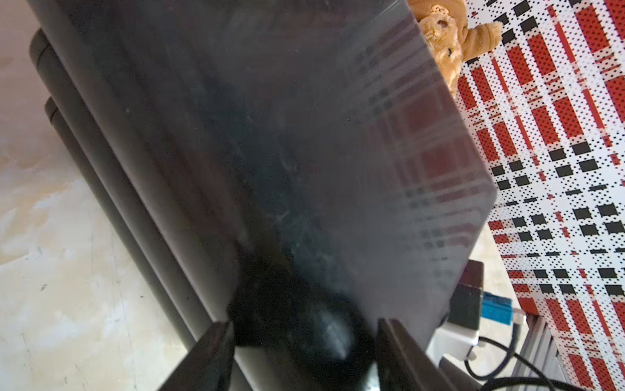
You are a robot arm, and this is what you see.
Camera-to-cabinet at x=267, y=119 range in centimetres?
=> 10 cm.
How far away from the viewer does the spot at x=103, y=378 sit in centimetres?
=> 20 cm.
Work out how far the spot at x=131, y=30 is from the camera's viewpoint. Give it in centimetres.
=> 9 cm.
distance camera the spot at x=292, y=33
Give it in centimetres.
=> 12 cm.
